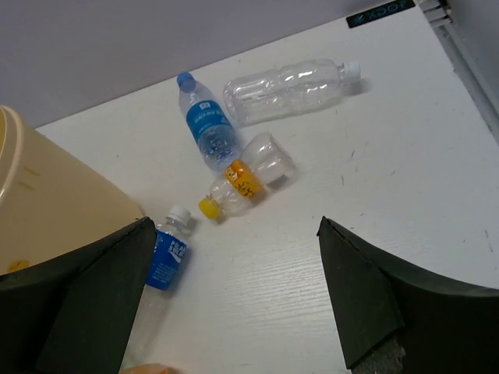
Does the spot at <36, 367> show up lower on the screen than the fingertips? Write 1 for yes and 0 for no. 1
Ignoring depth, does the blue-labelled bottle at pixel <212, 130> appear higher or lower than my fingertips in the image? higher
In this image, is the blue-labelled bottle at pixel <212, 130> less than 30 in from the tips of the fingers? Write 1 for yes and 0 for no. 1
